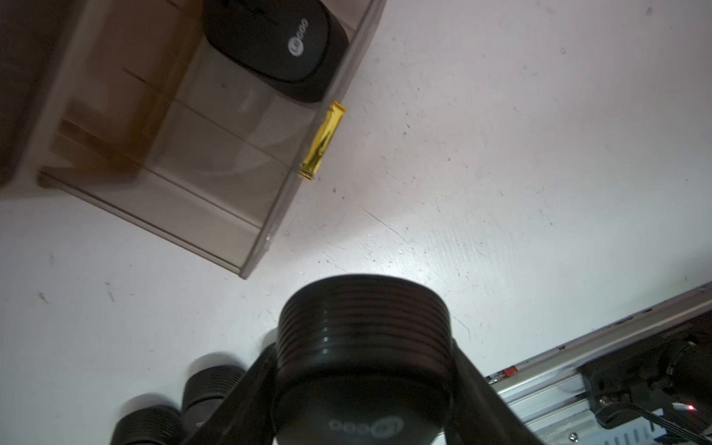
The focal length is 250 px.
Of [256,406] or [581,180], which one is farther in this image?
[581,180]

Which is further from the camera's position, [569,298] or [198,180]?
[569,298]

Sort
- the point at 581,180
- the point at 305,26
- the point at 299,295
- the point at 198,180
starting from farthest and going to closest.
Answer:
the point at 581,180 → the point at 198,180 → the point at 305,26 → the point at 299,295

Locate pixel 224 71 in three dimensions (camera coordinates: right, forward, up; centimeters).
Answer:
(-10.4, 19.5, 10.8)

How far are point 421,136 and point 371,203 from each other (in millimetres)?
70

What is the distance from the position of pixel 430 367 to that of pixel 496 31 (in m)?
0.25

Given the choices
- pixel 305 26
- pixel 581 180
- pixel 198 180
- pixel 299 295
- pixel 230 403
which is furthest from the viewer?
pixel 581 180

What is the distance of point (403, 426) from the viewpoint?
75 mm

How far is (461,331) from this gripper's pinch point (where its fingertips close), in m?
0.19

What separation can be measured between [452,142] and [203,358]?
11.65 inches

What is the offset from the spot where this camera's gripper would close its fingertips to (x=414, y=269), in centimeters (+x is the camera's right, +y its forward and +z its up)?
(5.5, 14.0, 0.5)

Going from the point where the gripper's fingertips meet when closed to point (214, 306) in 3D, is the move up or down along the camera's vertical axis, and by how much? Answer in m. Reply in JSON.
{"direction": "down", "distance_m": 0.025}

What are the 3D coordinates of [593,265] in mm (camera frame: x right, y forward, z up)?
(230, 242, -43)

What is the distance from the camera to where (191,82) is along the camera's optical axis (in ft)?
0.64

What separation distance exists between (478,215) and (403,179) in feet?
0.26

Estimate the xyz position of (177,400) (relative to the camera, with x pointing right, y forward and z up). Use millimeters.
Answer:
(-172, 238, -163)

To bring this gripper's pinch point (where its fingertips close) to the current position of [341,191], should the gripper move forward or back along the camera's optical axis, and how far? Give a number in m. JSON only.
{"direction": "forward", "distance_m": 0.125}

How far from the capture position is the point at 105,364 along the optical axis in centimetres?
22.9

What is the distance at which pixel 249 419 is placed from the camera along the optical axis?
0.07 metres

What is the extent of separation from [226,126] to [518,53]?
25.3 cm

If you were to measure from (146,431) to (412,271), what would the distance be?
26.9 cm

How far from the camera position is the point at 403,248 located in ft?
0.76

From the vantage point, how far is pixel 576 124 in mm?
226

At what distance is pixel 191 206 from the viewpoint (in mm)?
211

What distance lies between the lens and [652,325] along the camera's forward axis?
0.25 m

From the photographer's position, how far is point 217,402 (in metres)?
0.21

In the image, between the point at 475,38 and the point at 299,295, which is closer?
the point at 299,295
